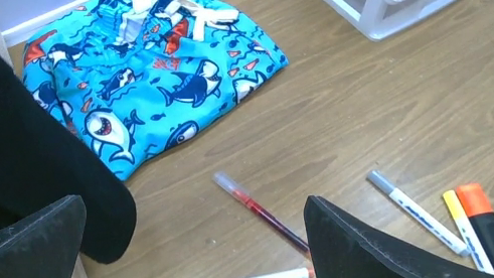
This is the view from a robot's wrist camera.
Query: Camera view: the red pen @ (221, 178) left or right of the gripper?
Result: Right
Query: fingertips—the white pen @ (423, 217) distance, in centimetres?
Result: 35.1 centimetres
Query: What is the projected distance from the fingertips to the red pen @ (221, 178) along the approach direction, in centimetres?
Result: 18.5 centimetres
